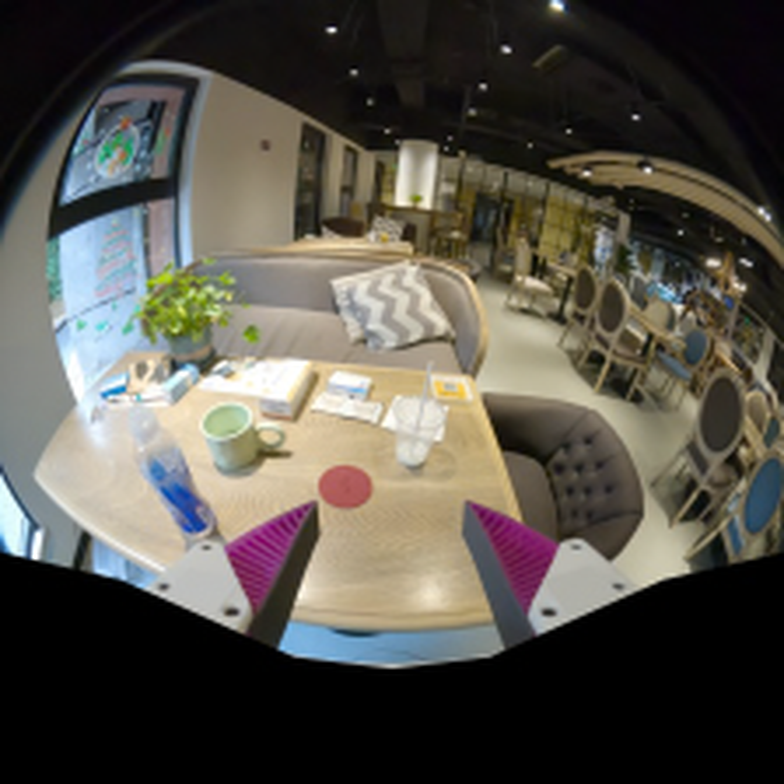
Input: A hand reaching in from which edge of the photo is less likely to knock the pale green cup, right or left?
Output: Right.
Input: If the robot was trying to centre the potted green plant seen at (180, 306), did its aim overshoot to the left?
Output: No.
